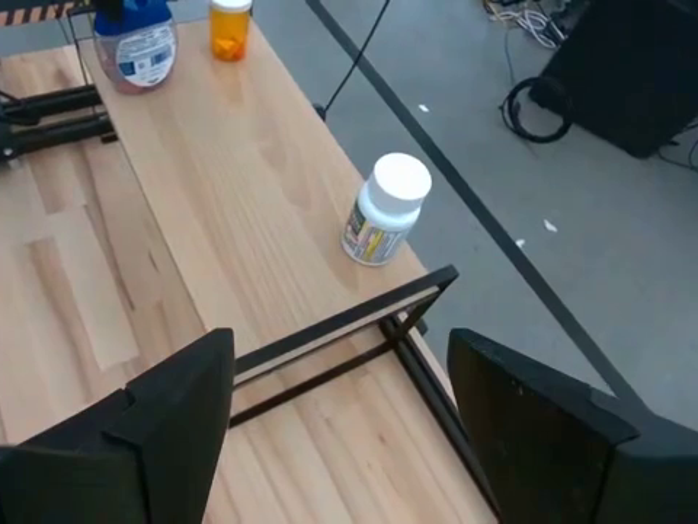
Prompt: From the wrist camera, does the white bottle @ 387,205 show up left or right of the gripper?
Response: right

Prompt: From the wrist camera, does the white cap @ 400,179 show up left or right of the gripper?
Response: right

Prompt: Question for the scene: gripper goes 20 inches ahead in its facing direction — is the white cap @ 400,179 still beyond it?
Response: no

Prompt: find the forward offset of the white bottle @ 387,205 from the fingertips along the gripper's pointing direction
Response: 24.7 centimetres

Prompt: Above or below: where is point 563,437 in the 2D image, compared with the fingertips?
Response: below

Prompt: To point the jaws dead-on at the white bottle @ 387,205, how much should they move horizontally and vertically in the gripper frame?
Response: 5.2 centimetres right; 2.6 centimetres down

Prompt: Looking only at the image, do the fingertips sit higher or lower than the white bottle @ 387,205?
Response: lower

